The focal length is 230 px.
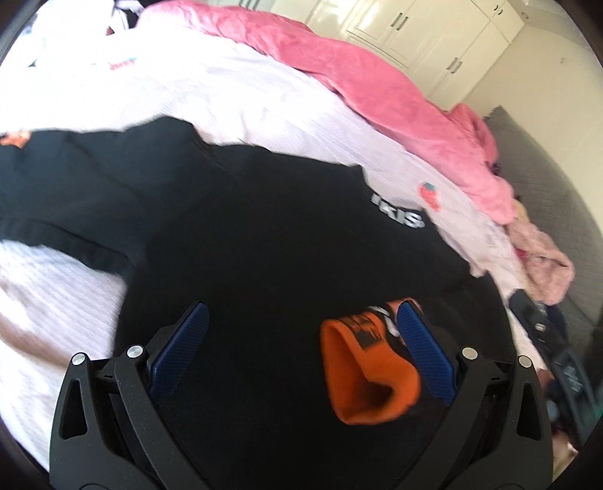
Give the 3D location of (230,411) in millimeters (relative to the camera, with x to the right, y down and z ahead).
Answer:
(-37, 91, 95)

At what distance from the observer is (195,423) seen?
82mm

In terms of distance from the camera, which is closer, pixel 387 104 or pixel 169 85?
pixel 169 85

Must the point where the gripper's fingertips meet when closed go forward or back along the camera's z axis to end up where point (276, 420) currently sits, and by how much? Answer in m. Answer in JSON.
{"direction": "back", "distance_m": 0.029}

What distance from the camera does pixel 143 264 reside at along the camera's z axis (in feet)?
0.346

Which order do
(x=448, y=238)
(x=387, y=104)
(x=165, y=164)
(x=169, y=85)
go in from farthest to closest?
1. (x=387, y=104)
2. (x=448, y=238)
3. (x=169, y=85)
4. (x=165, y=164)

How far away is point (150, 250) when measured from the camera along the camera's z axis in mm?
111

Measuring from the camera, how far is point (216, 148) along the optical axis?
0.200 metres

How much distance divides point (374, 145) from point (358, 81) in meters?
0.204

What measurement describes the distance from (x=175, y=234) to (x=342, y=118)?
1.193 feet

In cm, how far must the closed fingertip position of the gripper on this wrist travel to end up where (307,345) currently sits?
3.4

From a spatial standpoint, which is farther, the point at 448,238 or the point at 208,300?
the point at 448,238

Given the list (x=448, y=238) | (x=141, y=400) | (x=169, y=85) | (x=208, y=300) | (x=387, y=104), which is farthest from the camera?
(x=387, y=104)

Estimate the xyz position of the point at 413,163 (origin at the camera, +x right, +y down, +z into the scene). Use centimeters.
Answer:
(23.3, -16.0, 42.1)

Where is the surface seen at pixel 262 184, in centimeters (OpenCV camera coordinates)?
(-3.3, -4.8, 19.4)

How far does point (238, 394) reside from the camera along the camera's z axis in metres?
0.103

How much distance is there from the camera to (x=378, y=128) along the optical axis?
0.436 meters

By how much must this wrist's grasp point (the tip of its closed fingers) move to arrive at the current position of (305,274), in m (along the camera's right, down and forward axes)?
(0.003, -0.011, 0.033)

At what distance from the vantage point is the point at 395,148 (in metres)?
0.411

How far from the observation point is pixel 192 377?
0.095 meters

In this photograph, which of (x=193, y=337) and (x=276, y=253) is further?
(x=276, y=253)

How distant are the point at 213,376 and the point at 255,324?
4.1 centimetres

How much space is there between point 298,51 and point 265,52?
3.32 inches

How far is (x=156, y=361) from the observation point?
0.197ft

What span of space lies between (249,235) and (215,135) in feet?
0.443

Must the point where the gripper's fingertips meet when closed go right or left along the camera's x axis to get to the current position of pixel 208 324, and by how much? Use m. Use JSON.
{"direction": "left", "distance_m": 0.051}

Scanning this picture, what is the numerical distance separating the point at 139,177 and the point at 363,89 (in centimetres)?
48.7
